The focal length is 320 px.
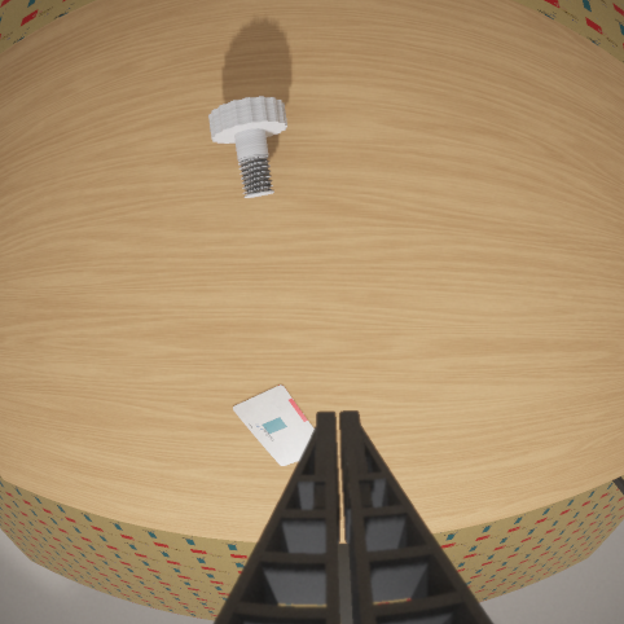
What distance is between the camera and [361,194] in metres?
0.213

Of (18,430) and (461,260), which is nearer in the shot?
(461,260)

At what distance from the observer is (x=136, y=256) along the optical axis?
22.5cm

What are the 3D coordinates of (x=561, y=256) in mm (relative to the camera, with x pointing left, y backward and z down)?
(-224, -224, -54)

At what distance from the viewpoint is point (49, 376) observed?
263mm

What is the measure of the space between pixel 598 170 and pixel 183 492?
565 millimetres

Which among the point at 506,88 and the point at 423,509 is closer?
the point at 506,88

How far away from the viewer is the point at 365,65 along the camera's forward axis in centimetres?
18.0

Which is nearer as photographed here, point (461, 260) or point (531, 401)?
point (461, 260)

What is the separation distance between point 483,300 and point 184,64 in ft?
0.996

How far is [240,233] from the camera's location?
0.728ft

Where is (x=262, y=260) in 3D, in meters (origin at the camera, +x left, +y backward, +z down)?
(0.036, -0.229, -0.037)

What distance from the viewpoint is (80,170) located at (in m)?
0.199

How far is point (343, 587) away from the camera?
112.6cm

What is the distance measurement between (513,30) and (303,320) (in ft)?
1.041

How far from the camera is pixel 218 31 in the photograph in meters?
0.168

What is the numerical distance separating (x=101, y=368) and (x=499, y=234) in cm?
37.3
